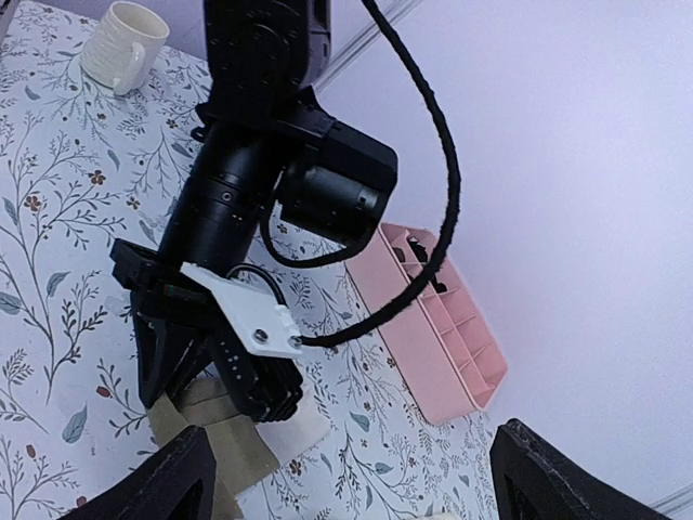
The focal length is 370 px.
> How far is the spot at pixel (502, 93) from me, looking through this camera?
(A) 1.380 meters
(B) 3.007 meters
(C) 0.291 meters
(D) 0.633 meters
(D) 0.633 meters
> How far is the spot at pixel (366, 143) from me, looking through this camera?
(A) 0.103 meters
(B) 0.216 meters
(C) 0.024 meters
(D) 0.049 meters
(B) 0.216 meters
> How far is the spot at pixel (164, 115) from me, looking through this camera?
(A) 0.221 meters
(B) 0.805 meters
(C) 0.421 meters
(C) 0.421 meters
